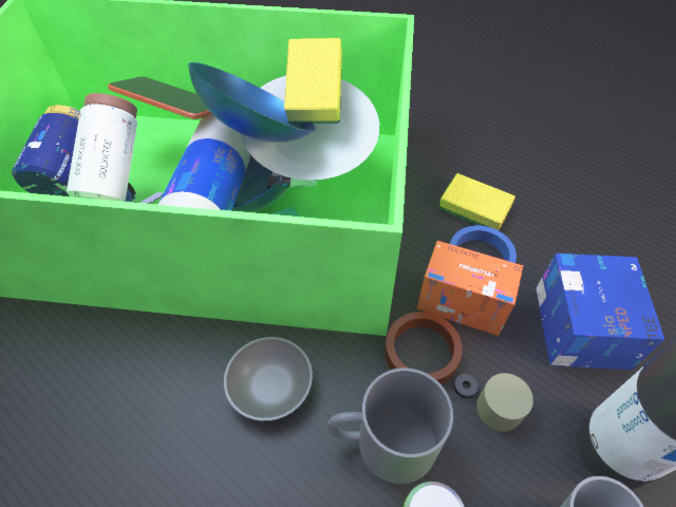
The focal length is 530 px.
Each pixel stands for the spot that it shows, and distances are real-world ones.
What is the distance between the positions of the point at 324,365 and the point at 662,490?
1.330 feet

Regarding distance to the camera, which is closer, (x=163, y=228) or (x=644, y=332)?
(x=163, y=228)

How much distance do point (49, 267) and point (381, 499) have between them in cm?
48.6

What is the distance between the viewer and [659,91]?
100.0 cm

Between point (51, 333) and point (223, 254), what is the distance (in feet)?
0.980

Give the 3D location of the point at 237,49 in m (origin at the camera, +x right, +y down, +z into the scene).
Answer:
(-0.157, -0.319, 0.822)

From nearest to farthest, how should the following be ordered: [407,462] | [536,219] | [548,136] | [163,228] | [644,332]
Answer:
[407,462] < [163,228] < [644,332] < [536,219] < [548,136]

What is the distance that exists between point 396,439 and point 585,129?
660mm

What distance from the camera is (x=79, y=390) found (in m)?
0.655

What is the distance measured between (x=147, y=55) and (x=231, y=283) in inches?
17.84

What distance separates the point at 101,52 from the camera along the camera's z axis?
0.855m

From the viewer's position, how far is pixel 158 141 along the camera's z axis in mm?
918

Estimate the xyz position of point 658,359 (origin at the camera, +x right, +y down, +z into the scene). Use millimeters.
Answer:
(284, 94, 466)

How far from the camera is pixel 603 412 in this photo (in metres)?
0.556

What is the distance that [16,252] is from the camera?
635 millimetres

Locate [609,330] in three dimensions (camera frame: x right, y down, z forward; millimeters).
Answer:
(313, 88, 606)

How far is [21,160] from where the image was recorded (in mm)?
705

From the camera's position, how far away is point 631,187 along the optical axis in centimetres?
85.4

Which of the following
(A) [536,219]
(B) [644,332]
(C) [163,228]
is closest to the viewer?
(C) [163,228]

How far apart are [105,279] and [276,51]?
1.403 feet

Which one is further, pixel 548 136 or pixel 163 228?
pixel 548 136

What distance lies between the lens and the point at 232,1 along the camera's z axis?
3.922ft

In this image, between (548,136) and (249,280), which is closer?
(249,280)
